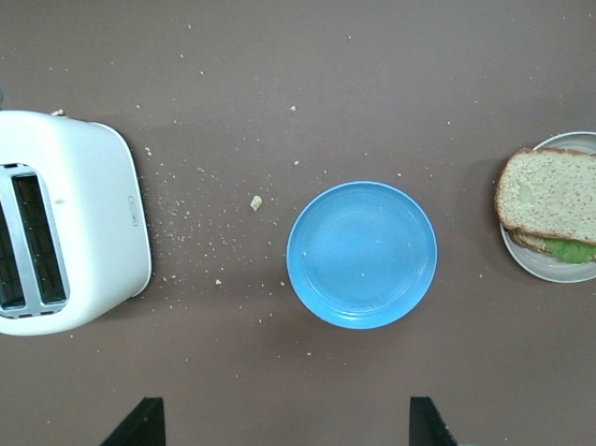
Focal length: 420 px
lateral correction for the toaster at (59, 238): left
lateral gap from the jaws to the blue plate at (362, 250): 7.3 cm to the right
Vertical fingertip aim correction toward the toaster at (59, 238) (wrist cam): up
